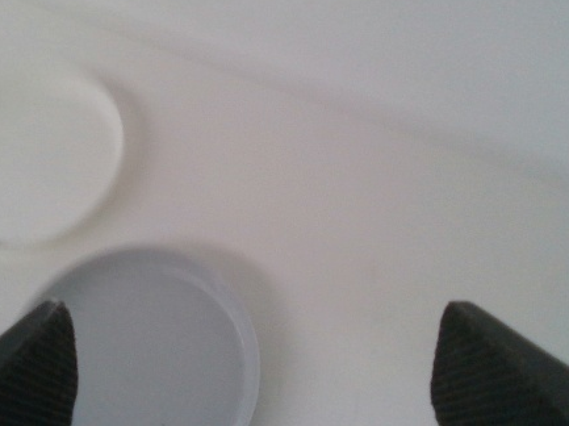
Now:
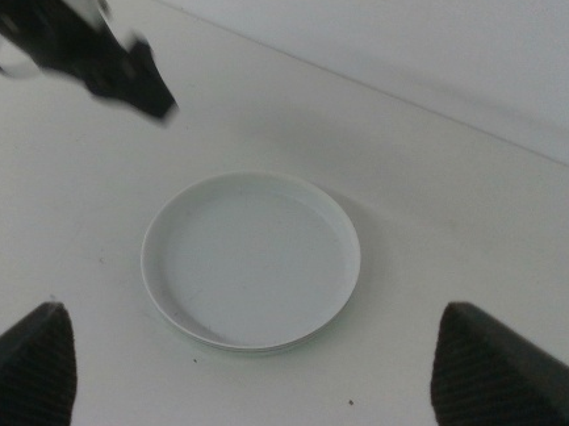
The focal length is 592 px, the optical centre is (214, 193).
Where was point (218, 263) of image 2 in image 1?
[92, 372]
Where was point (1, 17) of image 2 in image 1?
moved
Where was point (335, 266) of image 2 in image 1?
[233, 348]
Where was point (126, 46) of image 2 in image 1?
moved
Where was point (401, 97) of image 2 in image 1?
[293, 84]
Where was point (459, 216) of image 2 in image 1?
[373, 244]
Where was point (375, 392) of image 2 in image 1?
out of view
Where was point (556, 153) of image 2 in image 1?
[480, 134]
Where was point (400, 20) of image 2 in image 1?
out of view
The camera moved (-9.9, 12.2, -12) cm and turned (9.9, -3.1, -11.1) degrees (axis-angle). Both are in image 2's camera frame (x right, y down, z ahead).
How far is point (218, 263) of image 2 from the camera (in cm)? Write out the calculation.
Match in image 1: (92, 372)
Lens distortion: small
With the camera's turn undone = (92, 372) rotated by (-9.9, 3.1, 11.1) degrees = (74, 461)
Disparity in y = 461 - 263 = 198 px
Pixels from centre = 461 - 193 = 268 px
Depth = (focal length * move down - pixels from centre * move ahead) / disparity = (592 * 12.2 - 268 * (-12)) / 198 = (7222.4 - (-3216)) / 198 = 10438.4 / 198 = 52.7 cm
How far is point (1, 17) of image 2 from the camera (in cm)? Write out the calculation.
Match in image 1: it moved, so can't triangulate
Depth ~ 36.9 cm
